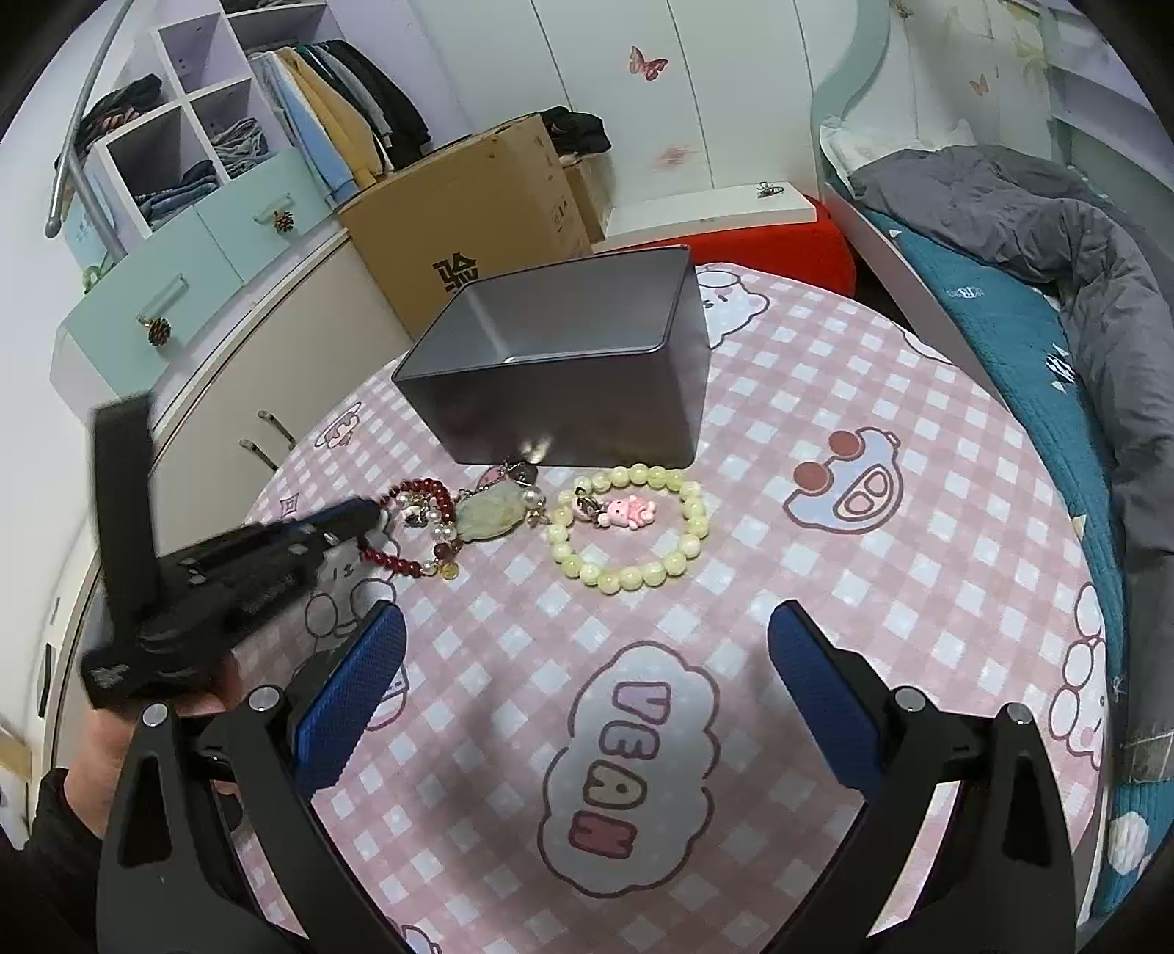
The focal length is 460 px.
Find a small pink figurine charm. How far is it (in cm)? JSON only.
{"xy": [629, 511], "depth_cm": 19.4}
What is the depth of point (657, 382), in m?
0.168
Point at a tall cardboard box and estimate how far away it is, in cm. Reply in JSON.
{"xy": [486, 207], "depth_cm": 77.2}
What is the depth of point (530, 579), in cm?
19.5
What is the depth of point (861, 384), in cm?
20.0
